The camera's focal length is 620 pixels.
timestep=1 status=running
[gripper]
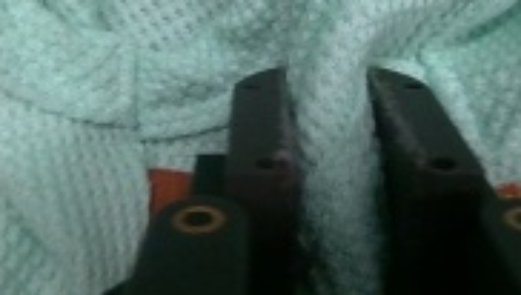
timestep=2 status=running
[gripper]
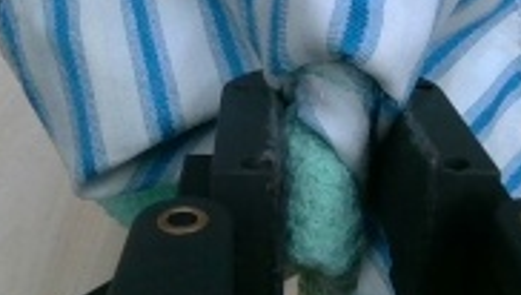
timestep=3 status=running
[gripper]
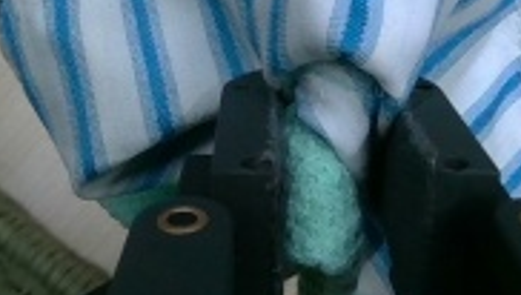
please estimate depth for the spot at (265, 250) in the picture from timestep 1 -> The spot at (265, 250) in the picture from timestep 1 appears at a camera distance of 74 millimeters.
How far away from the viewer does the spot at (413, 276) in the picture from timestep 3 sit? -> From the lens, the spot at (413, 276) in the picture from timestep 3 is about 82 millimeters away.
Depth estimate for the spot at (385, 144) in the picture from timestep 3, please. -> Measured from the camera, the spot at (385, 144) in the picture from timestep 3 is 94 millimeters away.
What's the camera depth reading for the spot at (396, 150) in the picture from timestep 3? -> Along the camera's viewing axis, the spot at (396, 150) in the picture from timestep 3 is 89 millimeters out.
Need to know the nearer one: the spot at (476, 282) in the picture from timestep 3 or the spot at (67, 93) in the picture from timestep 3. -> Of the two, the spot at (476, 282) in the picture from timestep 3 and the spot at (67, 93) in the picture from timestep 3, the one nearest the camera is the spot at (476, 282) in the picture from timestep 3.
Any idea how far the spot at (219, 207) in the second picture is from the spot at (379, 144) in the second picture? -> The distance separating the spot at (219, 207) in the second picture and the spot at (379, 144) in the second picture is roughly 31 millimeters.
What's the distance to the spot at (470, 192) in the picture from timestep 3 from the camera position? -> The spot at (470, 192) in the picture from timestep 3 sits 76 millimeters from the camera.
